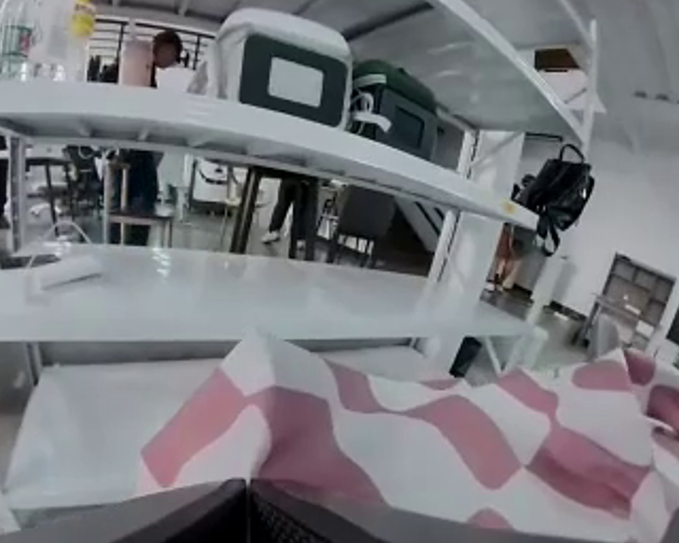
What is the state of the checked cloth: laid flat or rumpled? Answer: Rumpled
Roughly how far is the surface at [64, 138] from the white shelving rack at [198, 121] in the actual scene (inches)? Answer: 25.8 inches.
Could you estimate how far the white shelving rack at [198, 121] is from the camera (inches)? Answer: 17.6 inches.
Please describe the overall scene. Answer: The view shows a white shelving unit in a bright indoor workspace, with bottles and two box-shaped items in white and dark green on its upper shelf. A pink-and-white checked cloth lies in the foreground, in front of the dark tips of the gripper. Behind the shelves, people, chairs and tables are visible.
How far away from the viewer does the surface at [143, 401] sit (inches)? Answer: 33.1 inches.
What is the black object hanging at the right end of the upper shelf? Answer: A black bag
